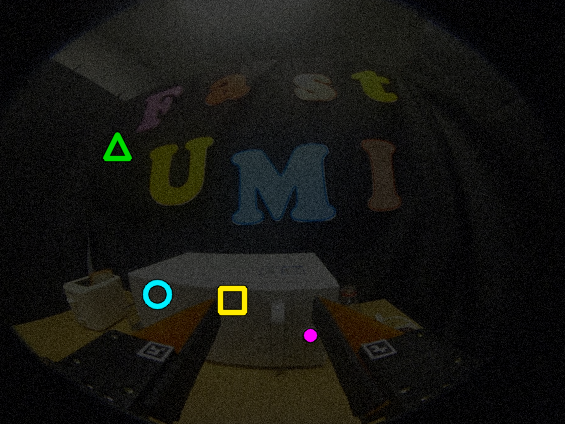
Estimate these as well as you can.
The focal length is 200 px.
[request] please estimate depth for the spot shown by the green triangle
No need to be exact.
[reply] It's about 752 mm away.
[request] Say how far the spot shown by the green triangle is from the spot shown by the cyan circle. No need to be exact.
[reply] Somewhere around 988 mm.
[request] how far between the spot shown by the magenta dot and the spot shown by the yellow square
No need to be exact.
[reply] roughly 144 mm
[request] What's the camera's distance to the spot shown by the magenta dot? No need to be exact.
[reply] It's roughly 266 mm from the lens.
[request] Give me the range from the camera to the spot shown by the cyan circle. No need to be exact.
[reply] About 276 mm.
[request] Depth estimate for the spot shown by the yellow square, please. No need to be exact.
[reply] Close to 271 mm.
